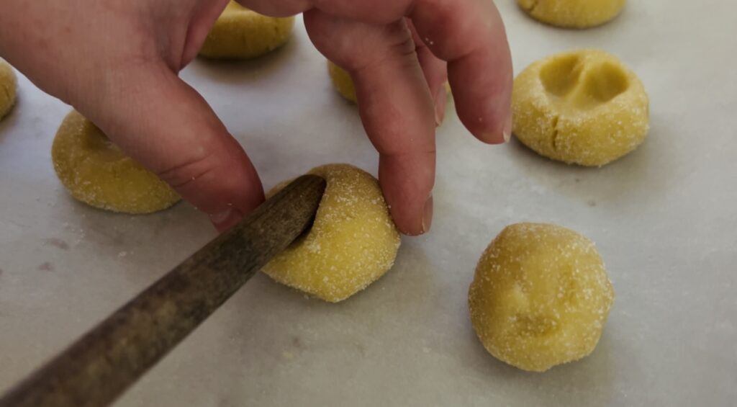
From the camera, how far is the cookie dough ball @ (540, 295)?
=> 10 in
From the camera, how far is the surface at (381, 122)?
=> 11 in
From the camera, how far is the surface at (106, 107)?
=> 9 in
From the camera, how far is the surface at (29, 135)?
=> 13 in
